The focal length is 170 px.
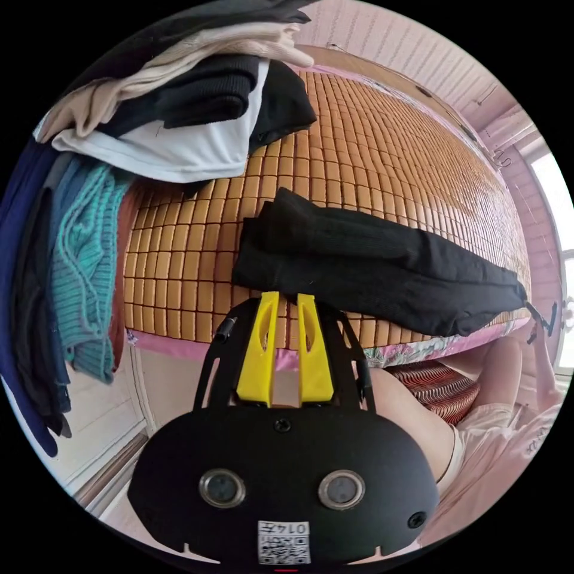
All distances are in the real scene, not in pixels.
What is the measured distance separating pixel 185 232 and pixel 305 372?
0.26 meters

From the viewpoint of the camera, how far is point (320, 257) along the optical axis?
219 millimetres

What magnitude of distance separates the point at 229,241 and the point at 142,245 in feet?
0.54

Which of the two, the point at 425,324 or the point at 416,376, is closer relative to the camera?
the point at 425,324

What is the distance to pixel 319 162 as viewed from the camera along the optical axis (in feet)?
0.77

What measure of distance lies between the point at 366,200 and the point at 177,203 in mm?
313

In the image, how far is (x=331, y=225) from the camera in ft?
0.69

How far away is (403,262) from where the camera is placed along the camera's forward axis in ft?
0.72

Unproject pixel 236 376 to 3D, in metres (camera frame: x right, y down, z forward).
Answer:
(-0.023, 0.036, 0.066)

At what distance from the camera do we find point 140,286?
0.689 ft

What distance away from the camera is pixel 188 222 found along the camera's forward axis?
0.717ft

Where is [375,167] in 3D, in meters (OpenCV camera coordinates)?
(0.166, -0.243, 0.247)

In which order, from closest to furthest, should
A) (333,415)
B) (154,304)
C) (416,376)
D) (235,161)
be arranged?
1. (333,415)
2. (235,161)
3. (154,304)
4. (416,376)

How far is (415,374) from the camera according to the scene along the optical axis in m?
0.42

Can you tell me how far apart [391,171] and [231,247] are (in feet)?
1.12

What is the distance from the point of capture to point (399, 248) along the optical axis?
0.696 feet

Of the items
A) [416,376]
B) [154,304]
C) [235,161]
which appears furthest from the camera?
[416,376]

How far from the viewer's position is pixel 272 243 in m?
0.21

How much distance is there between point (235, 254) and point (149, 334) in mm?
194

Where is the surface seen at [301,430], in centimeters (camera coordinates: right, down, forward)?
(0.4, 4.5, 4.4)

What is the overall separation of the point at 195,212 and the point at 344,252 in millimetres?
229

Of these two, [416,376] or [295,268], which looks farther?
[416,376]
